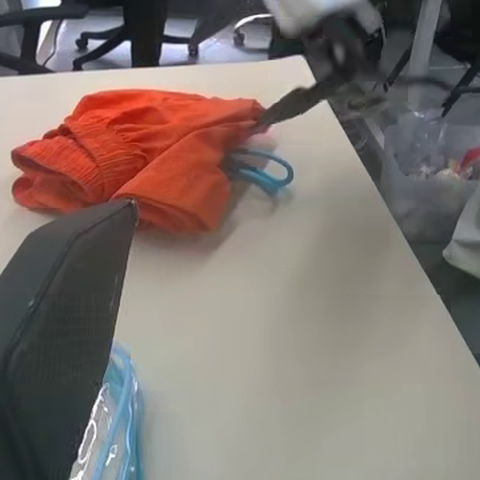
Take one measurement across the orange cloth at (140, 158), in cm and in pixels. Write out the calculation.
Physical size ≈ 15.6 cm
Edge pixels: (19, 147), (218, 166)
Apparent size = √((218 - 19)² + (166 - 147)²) = 200 px
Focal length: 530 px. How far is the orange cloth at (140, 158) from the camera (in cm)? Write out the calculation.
Depth = focal length × physical size / apparent size = 530 × 15.6 / 200 = 41.3 cm
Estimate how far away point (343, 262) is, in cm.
37.7
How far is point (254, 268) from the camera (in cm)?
36.8
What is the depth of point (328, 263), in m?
0.376
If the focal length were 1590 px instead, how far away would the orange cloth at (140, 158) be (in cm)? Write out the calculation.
Depth = focal length × physical size / apparent size = 1590 × 15.6 / 200 = 124.0 cm
